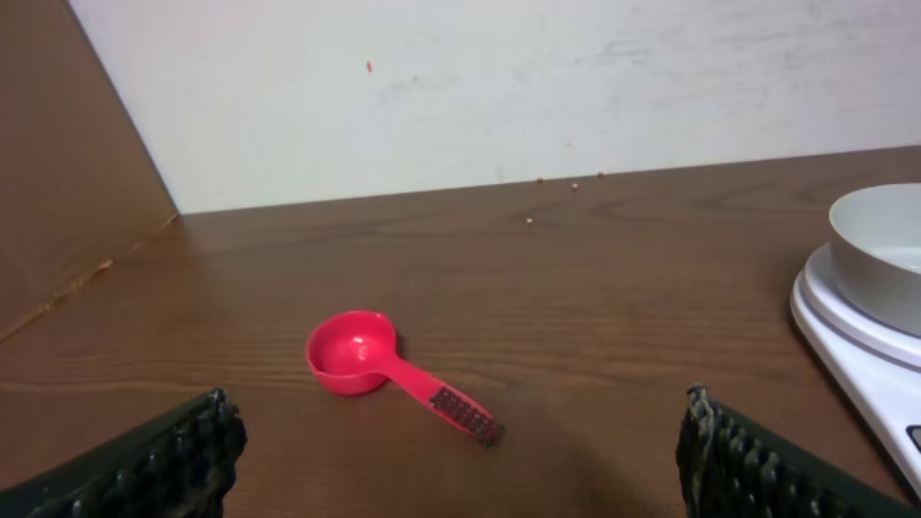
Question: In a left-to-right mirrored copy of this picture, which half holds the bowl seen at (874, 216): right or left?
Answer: left

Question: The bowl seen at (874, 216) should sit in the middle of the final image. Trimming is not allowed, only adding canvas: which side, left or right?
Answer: right

